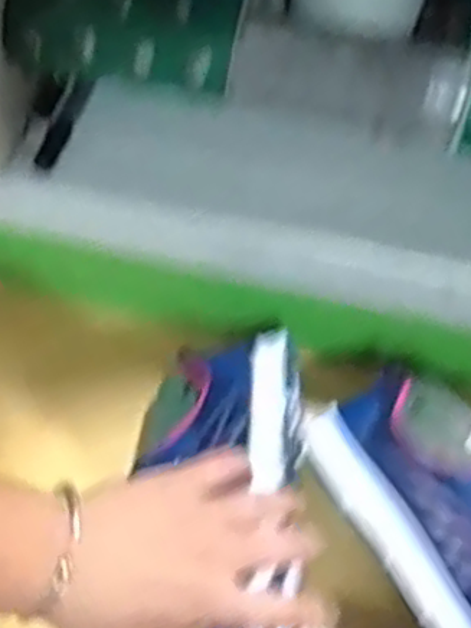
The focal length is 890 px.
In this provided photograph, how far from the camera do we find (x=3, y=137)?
64.1 cm

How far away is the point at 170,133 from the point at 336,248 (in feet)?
0.445

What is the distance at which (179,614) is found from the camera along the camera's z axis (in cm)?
43.5

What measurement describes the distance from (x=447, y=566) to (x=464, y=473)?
60mm

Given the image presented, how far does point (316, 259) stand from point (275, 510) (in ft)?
0.662

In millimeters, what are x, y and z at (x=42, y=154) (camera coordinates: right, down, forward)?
(-132, -108, 599)

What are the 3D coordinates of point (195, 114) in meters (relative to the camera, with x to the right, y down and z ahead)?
(-0.026, -0.130, 0.575)

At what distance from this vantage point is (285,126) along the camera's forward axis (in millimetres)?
576

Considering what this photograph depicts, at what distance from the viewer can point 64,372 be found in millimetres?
677

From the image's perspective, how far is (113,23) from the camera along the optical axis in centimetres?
53.0

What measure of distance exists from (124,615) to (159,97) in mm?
320

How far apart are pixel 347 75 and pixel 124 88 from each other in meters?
0.142

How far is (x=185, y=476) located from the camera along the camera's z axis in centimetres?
46.9

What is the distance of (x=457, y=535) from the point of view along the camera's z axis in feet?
1.730

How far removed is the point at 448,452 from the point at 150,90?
0.301 metres

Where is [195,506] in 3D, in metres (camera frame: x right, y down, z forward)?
(-0.021, 0.099, 0.457)

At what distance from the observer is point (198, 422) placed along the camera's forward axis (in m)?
0.591

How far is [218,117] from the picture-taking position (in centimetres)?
57.4
